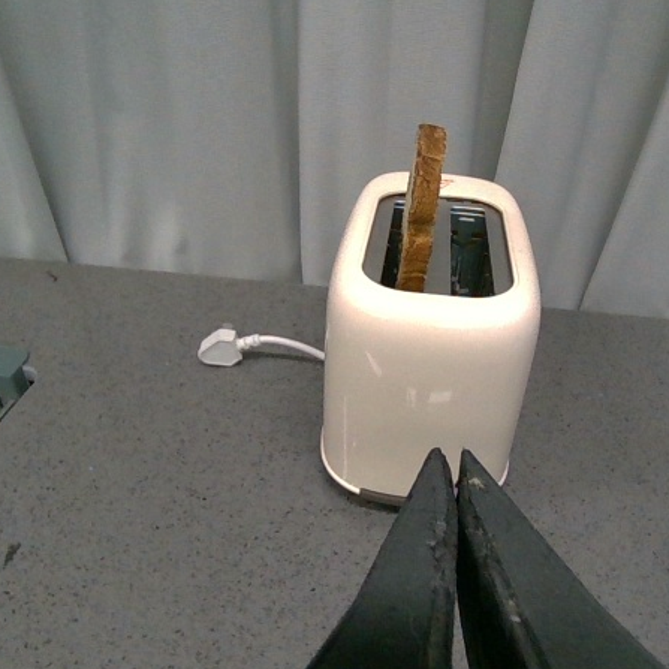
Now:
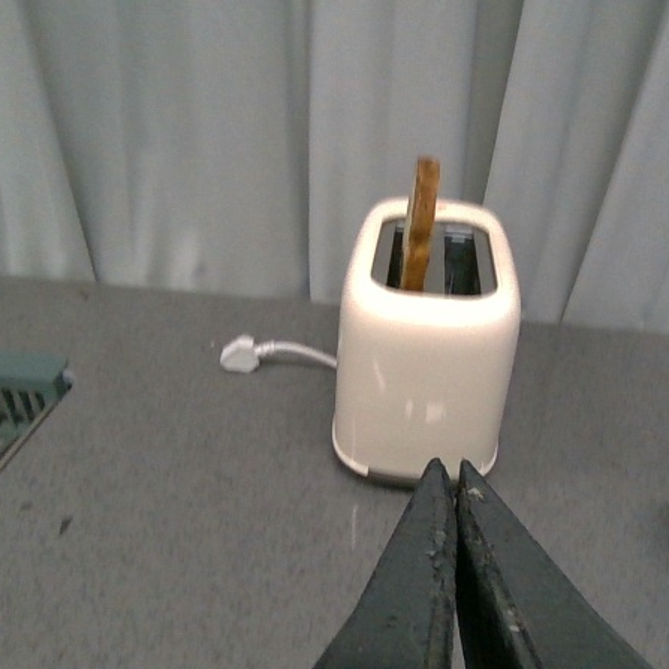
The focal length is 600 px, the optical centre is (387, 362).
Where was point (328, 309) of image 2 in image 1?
[322, 293]
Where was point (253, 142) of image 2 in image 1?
[235, 106]
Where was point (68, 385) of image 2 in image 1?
[29, 381]
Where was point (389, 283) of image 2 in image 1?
[384, 278]
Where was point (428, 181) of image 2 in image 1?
[432, 152]
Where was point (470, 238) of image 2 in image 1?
[481, 217]
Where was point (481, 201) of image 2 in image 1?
[492, 178]
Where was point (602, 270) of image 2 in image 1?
[627, 252]
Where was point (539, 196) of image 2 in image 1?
[559, 169]
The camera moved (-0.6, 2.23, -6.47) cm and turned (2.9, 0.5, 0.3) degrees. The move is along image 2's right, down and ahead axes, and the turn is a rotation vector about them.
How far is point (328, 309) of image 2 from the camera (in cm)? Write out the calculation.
Same point in image 1: (322, 293)
Lens distortion: small
Corrected for the turn = (322, 293) rotated by (-2.9, -0.5, -0.3) degrees = (317, 324)
Parallax in y = 324 - 309 = 15 px
Pixels from centre = 324 - 362 = -38 px
Depth = (focal length * move down - pixels from centre * move ahead) / parallax = (600 * 2.23 - (-38) * (-6.47)) / 15 = (1338 - 245.86) / 15 = 1092.14 / 15 = 72.8 cm
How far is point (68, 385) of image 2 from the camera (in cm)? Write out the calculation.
Same point in image 1: (29, 381)
Lens distortion: small
Corrected for the turn = (29, 381) rotated by (-2.9, -0.5, -0.3) degrees = (21, 414)
Parallax in x = 21 - 68 = -47 px
Pixels from centre = 21 - 387 = -366 px
Depth = (focal length * move right - pixels from centre * move ahead) / parallax = (600 * (-0.6) - (-366) * (-6.47)) / (-47) = (-360 - 2368.02) / (-47) = -2728.02 / (-47) = 58.0 cm
